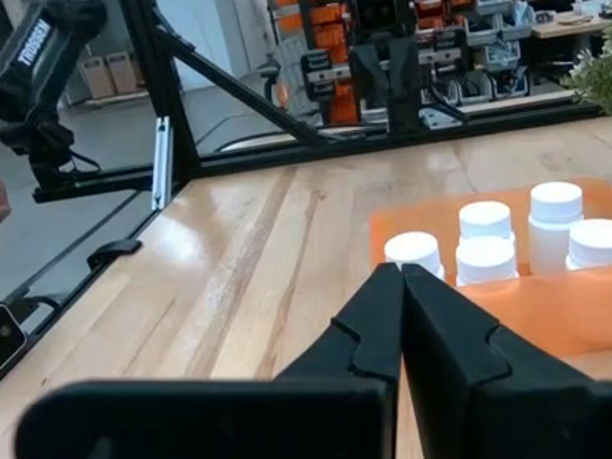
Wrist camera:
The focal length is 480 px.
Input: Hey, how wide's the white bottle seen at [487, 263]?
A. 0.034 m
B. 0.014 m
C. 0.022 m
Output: A
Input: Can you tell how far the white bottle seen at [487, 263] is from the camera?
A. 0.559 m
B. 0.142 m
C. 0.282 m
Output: C
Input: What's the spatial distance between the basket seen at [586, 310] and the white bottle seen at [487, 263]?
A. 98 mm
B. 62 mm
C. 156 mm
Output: B
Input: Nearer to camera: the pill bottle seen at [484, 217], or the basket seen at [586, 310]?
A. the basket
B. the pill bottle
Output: A
